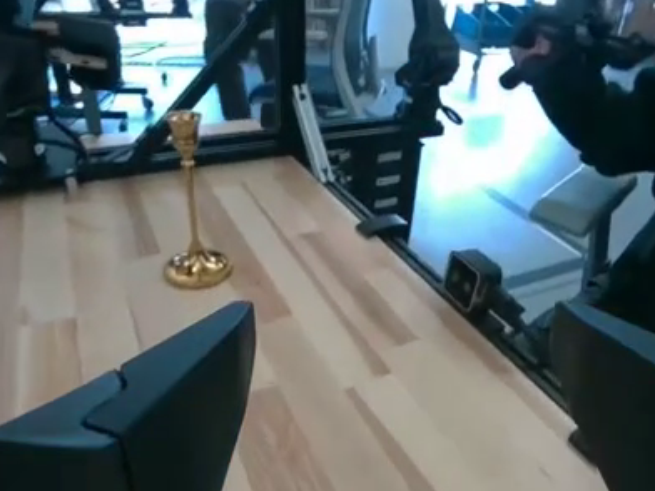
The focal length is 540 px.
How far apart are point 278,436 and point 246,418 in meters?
0.030

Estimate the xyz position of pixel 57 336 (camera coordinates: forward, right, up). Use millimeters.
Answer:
(484, -235, -79)

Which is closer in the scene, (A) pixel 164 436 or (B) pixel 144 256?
(A) pixel 164 436

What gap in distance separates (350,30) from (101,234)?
6.315 ft

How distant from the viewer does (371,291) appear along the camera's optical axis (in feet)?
1.812

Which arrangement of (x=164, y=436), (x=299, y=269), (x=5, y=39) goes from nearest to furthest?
(x=164, y=436)
(x=5, y=39)
(x=299, y=269)

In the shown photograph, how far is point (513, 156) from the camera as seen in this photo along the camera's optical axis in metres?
3.312

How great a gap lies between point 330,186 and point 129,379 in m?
0.707

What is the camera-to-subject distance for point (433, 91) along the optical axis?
92.3 cm

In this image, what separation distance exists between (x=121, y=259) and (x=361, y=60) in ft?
6.590

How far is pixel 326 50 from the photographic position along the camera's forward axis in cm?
228.7

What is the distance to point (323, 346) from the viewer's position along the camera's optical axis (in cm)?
48.0

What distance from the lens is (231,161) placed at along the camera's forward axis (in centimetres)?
83.9

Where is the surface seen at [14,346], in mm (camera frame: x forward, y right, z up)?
(473, -265, -86)

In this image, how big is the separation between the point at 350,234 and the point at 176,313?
0.753 ft

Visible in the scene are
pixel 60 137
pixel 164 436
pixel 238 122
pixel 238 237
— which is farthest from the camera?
pixel 238 122

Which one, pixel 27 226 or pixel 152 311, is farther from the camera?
pixel 27 226

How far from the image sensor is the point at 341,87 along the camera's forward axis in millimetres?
2323

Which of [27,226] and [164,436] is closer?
[164,436]

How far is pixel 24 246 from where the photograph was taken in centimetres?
61.3

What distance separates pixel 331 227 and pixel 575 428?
0.361 meters

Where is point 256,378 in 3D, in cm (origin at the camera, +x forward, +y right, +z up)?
(44.5, -5.7, -10.8)

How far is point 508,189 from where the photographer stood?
2.862 meters
